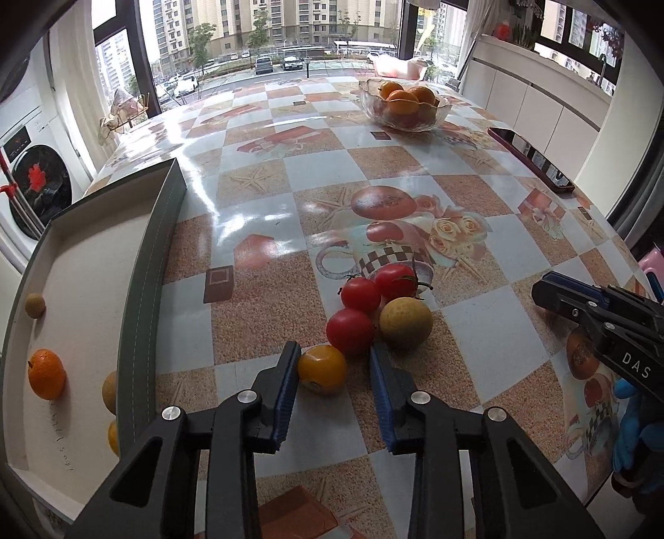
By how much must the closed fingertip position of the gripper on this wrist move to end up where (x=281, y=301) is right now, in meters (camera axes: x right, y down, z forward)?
(-0.030, -0.024, 0.014)

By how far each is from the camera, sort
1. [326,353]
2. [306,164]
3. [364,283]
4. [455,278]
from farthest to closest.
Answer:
[306,164] → [455,278] → [364,283] → [326,353]

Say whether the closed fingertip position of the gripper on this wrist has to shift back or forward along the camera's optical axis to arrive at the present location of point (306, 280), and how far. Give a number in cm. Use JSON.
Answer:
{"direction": "forward", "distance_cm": 2.2}

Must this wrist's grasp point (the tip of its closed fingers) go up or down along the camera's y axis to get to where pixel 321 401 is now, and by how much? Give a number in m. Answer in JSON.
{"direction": "down", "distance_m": 0.022}

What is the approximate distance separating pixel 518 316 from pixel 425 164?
0.568 ft

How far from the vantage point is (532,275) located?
0.158 meters

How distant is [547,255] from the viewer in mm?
171

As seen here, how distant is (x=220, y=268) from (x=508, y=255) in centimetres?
21.2

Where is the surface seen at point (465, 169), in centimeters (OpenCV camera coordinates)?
(14.2, -12.4, 23.3)

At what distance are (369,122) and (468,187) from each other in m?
0.165

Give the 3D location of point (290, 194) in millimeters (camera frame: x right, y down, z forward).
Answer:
(-36, -72, 197)

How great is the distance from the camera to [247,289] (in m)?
0.148

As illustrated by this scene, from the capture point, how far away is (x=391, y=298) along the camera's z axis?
134mm

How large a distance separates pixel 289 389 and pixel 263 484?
0.057 m

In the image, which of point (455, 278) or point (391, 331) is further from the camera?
point (455, 278)

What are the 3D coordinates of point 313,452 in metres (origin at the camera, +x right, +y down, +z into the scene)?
(-0.010, 0.079, 0.100)

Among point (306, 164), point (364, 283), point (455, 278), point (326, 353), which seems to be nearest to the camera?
point (326, 353)

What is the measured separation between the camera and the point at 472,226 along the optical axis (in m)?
0.182

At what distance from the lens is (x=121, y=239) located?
0.171m

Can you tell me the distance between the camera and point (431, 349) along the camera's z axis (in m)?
0.129

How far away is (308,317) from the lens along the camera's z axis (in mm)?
140

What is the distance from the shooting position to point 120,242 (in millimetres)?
169

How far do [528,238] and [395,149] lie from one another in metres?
0.165

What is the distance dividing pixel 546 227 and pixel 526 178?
98 millimetres

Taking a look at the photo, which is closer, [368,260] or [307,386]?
[307,386]

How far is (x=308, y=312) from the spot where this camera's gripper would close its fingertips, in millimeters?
26
